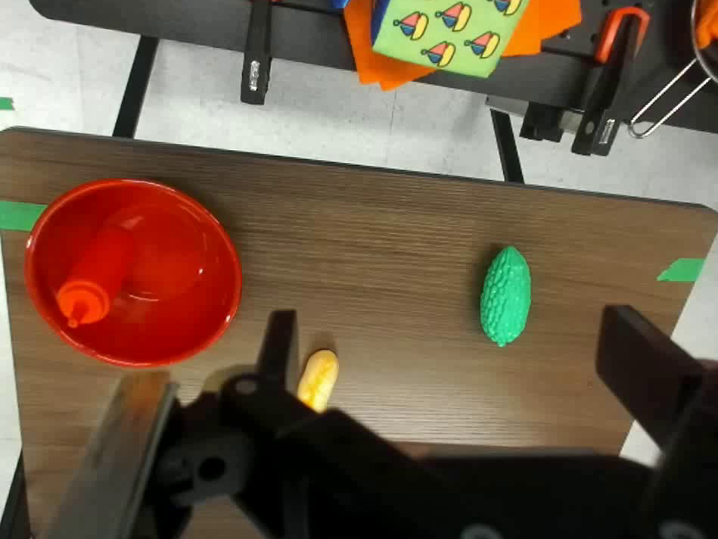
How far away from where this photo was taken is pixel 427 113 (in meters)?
1.177

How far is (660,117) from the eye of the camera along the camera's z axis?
1.574ft

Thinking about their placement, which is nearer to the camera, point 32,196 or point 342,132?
point 32,196

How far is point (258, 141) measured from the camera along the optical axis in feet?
3.793

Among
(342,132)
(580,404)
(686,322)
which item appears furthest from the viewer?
(686,322)

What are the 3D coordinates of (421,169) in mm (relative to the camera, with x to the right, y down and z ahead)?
(137, -221, 1226)

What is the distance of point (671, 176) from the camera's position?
4.367 feet

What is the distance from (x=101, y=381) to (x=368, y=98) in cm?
81.8

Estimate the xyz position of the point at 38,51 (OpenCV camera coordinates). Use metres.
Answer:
(-0.595, -0.405, 1.029)

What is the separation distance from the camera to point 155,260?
479mm

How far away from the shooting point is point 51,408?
1.748 ft

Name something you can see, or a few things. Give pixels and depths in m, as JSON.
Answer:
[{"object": "bench", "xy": [382, 232], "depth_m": 0.496}, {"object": "red bowl", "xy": [189, 306], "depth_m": 0.493}, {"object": "green vegetable toy", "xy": [506, 297], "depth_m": 0.504}, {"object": "yellow-orange toy roll", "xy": [318, 375], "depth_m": 0.521}]

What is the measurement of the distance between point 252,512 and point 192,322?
400 millimetres

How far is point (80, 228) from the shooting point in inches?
17.65

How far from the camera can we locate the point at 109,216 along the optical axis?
0.457m

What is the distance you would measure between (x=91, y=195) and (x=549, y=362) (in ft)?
1.497

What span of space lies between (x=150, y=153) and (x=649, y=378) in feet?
1.339

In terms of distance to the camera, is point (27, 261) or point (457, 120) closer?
point (27, 261)
